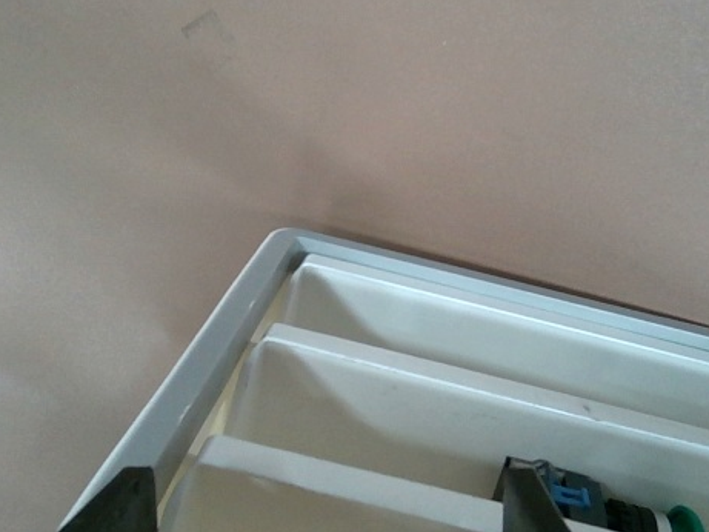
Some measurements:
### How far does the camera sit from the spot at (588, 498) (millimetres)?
around 233 mm

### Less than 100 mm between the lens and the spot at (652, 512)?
no

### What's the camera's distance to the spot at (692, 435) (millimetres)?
around 232 mm

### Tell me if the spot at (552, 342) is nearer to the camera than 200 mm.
no

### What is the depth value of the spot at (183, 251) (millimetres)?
around 340 mm

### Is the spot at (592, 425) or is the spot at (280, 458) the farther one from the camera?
the spot at (592, 425)

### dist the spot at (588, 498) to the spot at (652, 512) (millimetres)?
around 29 mm

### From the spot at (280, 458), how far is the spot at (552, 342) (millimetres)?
around 166 mm

